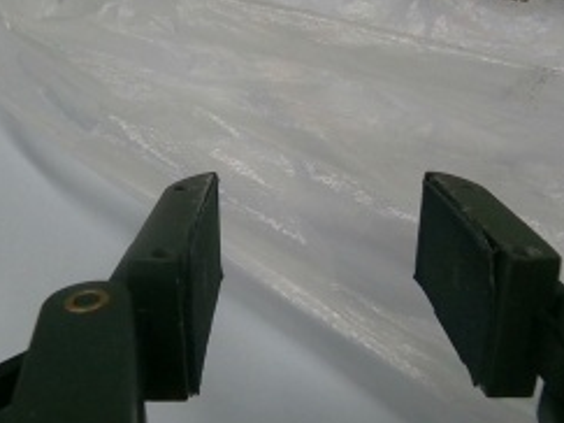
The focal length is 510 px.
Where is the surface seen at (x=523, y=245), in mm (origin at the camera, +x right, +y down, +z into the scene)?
(36, 5, 75)

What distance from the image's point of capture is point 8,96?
0.223 m

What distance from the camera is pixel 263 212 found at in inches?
6.65

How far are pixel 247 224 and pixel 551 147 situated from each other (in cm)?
9.8

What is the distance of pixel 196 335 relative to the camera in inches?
3.09

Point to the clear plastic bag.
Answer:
(451,94)

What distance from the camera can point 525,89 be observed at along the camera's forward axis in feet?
0.524

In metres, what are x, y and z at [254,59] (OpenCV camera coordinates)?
(-0.011, -0.060, 0.198)

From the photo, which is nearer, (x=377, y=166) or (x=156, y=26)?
(x=377, y=166)

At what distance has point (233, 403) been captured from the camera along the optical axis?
14.5 centimetres

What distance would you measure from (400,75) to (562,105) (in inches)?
2.07

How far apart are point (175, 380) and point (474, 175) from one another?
11.4 cm

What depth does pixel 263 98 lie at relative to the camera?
0.189m

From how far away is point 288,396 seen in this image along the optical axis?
142 millimetres

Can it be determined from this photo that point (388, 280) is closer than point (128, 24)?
Yes

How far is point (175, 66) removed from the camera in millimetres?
207

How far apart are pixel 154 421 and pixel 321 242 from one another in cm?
7.2
